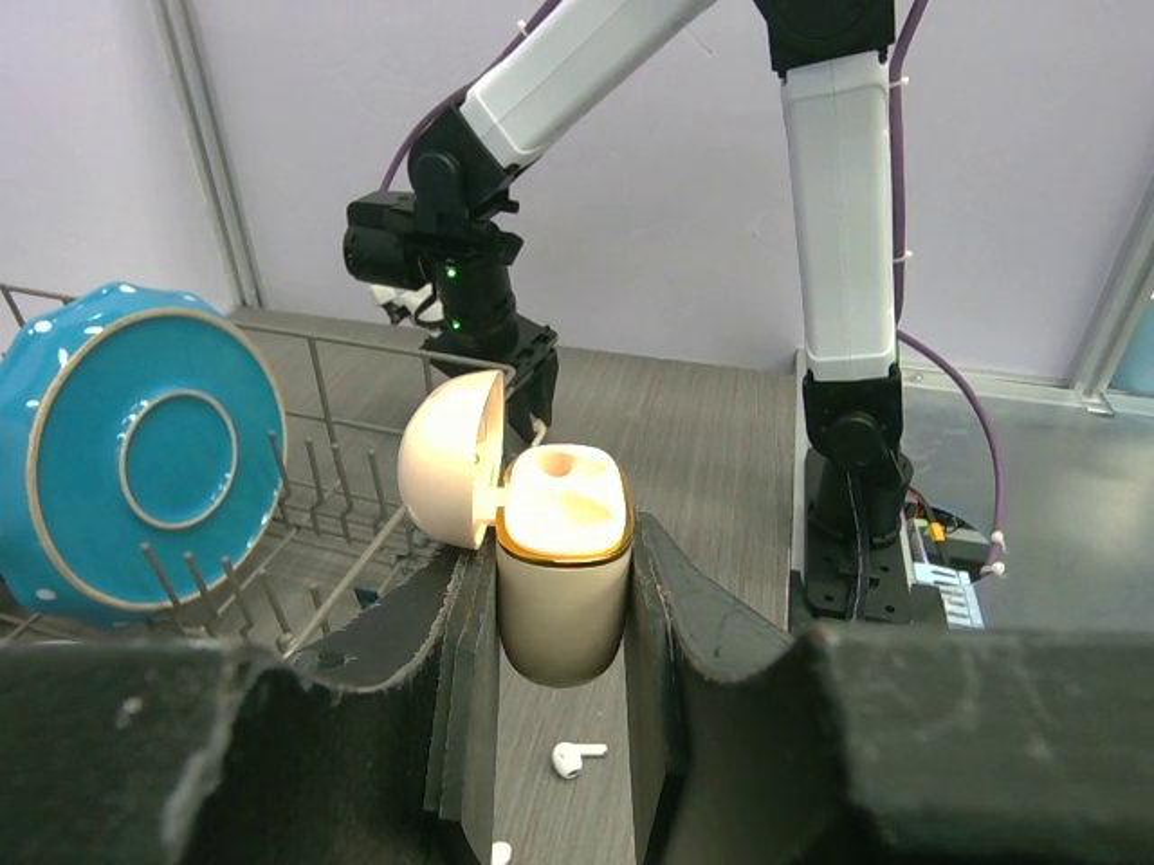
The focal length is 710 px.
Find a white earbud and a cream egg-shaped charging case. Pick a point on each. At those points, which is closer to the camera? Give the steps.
White earbud: pixel (567, 755), depth ~ 39.0 cm
Cream egg-shaped charging case: pixel (559, 509), depth ~ 11.6 cm
Depths: 11.6 < 39.0
Closer to the camera: cream egg-shaped charging case
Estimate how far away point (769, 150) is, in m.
0.705
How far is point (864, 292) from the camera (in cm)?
42.9
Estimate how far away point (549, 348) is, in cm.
59.8
